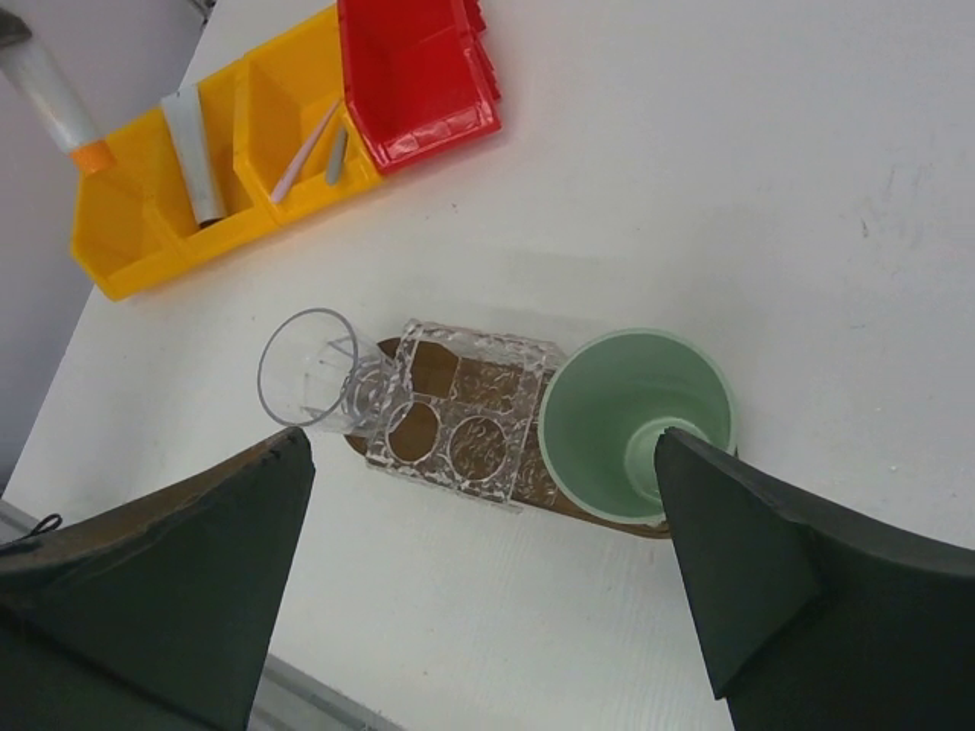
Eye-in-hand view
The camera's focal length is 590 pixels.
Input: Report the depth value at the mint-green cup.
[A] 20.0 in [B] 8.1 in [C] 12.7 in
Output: C
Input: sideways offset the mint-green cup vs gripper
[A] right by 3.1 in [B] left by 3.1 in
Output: A
